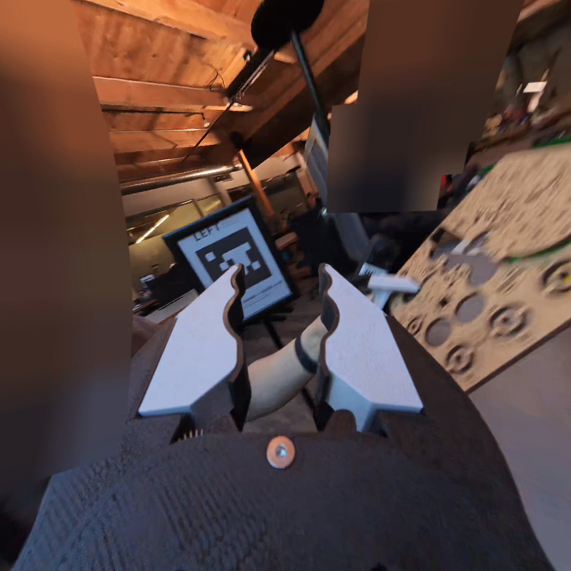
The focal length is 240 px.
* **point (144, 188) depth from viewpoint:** 184 in
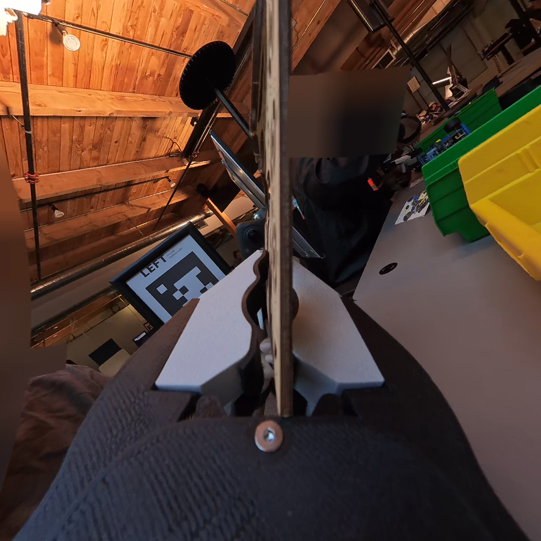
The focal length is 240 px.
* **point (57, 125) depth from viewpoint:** 108 in
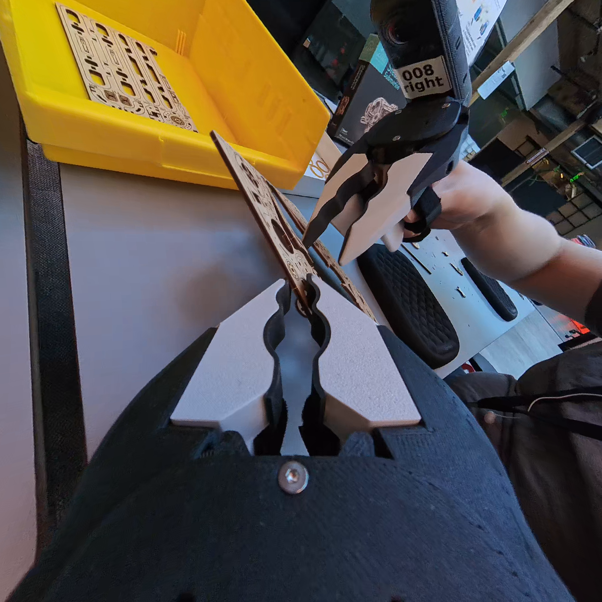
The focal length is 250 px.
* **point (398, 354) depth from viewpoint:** 3 in
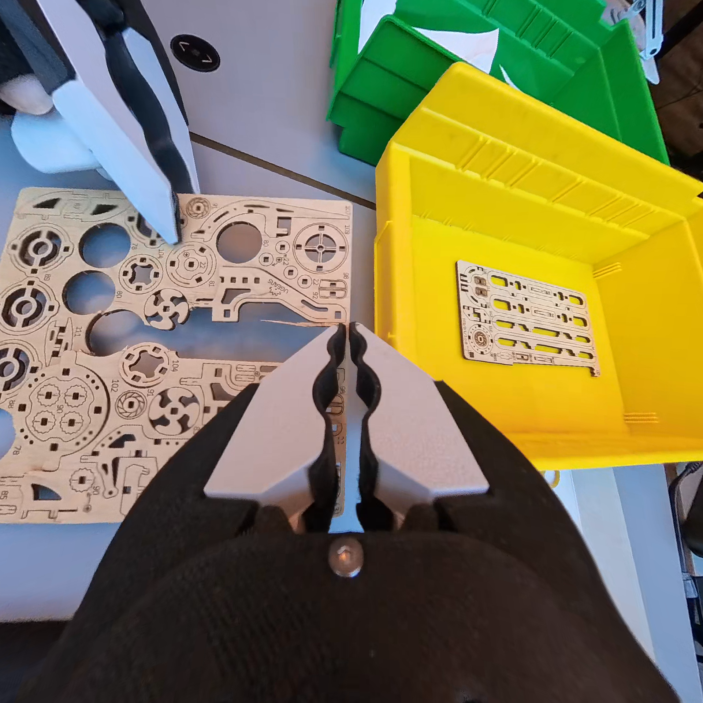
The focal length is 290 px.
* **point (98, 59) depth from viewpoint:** 5 in
